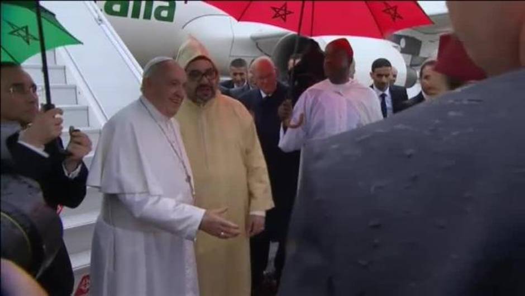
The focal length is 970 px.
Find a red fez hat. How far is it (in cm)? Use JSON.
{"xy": [456, 60], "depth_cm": 312.1}
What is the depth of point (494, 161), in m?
2.630
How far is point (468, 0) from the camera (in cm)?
263.9
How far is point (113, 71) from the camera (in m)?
3.689
